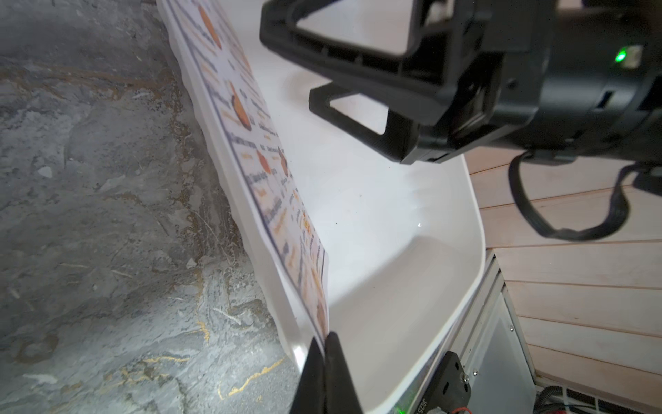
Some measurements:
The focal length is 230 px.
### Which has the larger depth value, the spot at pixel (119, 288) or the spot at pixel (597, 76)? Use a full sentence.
Depth comparison of the spot at pixel (119, 288) and the spot at pixel (597, 76): the farther is the spot at pixel (119, 288).

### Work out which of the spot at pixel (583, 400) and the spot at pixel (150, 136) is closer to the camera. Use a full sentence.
Comparing the spot at pixel (583, 400) and the spot at pixel (150, 136), the smaller distance from the camera belongs to the spot at pixel (150, 136).

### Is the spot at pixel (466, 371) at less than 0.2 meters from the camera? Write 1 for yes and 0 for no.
0

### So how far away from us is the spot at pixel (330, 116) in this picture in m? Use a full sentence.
From the lens, the spot at pixel (330, 116) is about 0.177 meters away.

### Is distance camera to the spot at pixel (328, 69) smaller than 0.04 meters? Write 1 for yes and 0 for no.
0

